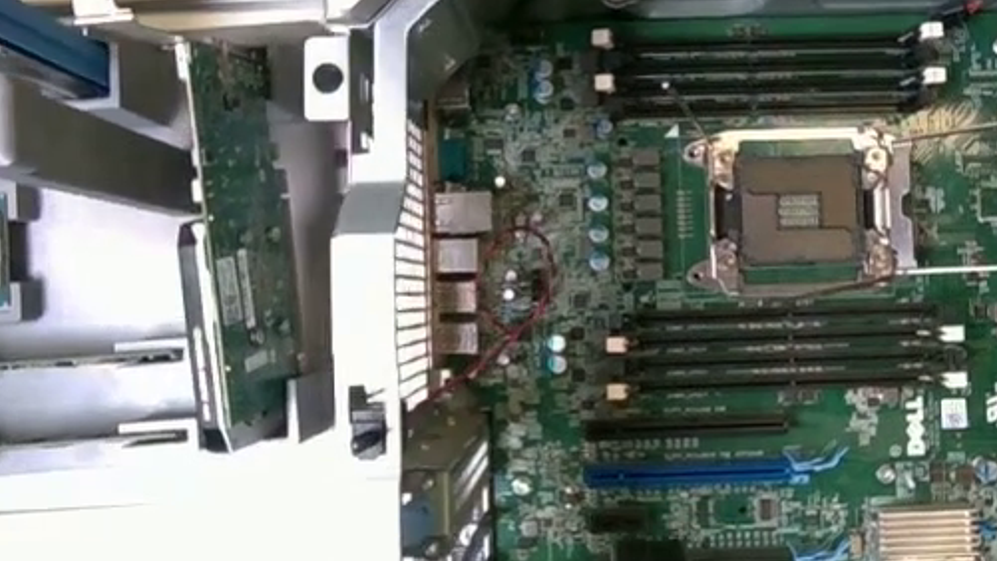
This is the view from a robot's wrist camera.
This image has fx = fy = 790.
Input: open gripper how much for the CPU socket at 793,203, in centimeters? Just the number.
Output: 8.5
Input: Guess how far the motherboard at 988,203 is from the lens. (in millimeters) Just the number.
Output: 361
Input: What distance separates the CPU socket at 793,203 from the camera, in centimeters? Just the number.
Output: 36.1
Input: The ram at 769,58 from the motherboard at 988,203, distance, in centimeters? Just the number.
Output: 12.2
